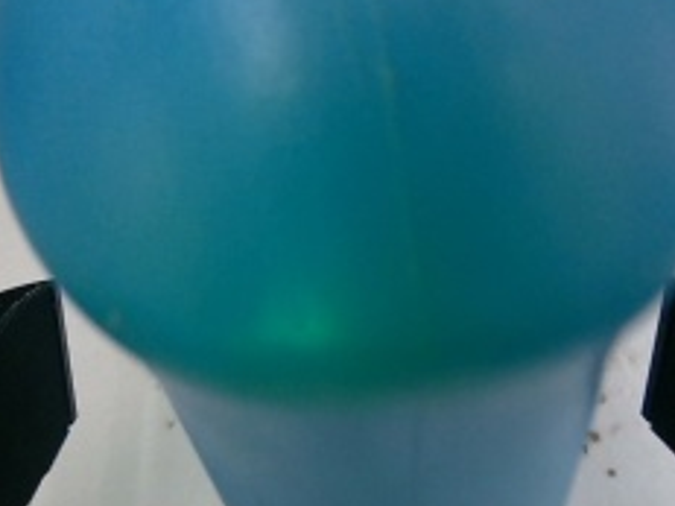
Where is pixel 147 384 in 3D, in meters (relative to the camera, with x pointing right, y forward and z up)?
(-0.064, 0.207, -0.044)

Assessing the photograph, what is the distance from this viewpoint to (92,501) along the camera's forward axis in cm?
18.3

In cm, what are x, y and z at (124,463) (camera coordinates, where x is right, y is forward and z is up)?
(-6.6, 19.0, -6.5)

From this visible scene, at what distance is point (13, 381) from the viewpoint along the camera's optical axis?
0.079 metres

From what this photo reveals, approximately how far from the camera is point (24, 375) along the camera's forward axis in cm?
8.2

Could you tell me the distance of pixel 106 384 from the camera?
20.8 centimetres

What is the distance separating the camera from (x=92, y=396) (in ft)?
0.675

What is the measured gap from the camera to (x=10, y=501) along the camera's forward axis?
0.250 feet

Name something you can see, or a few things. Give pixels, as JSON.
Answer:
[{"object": "bottle", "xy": [357, 209]}]

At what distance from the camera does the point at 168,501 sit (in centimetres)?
18.1

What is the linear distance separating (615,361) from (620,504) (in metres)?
0.044

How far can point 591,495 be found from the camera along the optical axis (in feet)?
0.573

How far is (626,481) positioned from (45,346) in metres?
0.157
